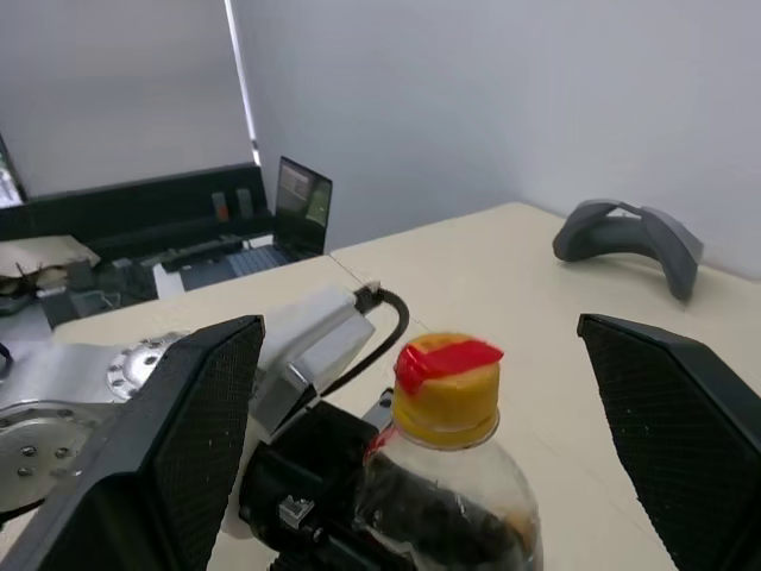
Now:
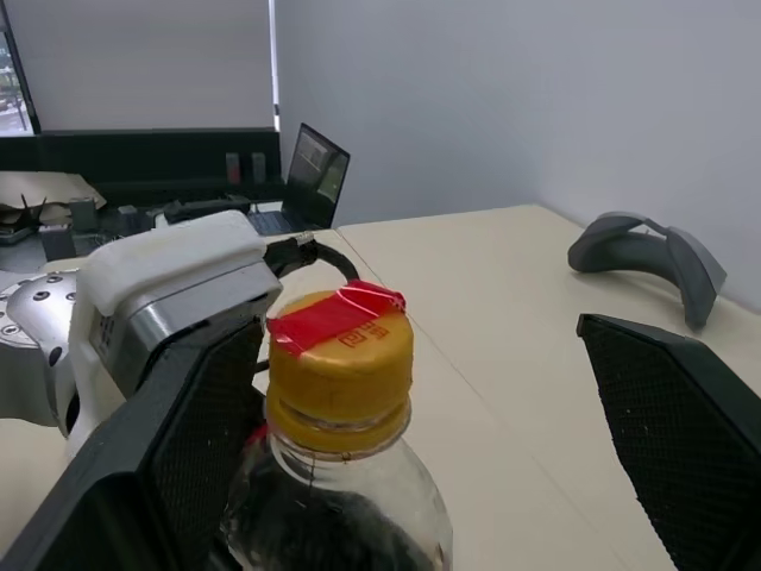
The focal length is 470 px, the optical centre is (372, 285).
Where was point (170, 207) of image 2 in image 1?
[165, 255]
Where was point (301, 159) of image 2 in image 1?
[285, 191]
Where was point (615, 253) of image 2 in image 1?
[596, 239]
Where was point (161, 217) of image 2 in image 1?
[157, 266]
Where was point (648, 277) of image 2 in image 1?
[630, 257]
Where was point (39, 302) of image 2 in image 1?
moved
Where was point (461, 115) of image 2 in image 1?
[433, 128]
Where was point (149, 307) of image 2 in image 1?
moved
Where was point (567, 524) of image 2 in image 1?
[584, 500]
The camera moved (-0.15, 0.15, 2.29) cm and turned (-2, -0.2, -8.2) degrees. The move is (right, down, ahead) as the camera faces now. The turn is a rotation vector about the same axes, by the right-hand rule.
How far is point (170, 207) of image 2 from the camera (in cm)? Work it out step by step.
Same point in image 1: (165, 255)
Lens distortion: small
Without the rotation = (165, 255) rotated by (2, 0.2, 8.2) degrees = (174, 209)
Parallax in x = 174 − 170 = 4 px, too small to triangulate
Depth ≈ 98.1 cm
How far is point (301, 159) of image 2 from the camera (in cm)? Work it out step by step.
Same point in image 1: (285, 191)
Lens distortion: small
Without the rotation = (285, 191) rotated by (2, 0.2, 8.2) degrees = (302, 162)
Parallax in y = 162 − 159 = 3 px, too small to triangulate
Depth ≈ 94.5 cm
